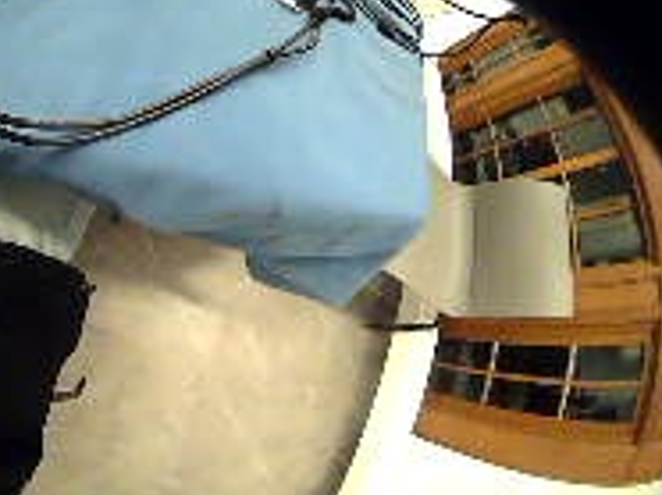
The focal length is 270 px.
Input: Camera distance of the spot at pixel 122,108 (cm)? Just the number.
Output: 11.5
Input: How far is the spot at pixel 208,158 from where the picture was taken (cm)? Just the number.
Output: 14.7
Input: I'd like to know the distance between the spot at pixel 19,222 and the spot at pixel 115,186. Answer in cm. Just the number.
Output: 16.4
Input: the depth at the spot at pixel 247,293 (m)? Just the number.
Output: 0.933
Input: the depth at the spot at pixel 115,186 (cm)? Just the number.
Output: 12.3
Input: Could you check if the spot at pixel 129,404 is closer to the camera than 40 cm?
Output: no
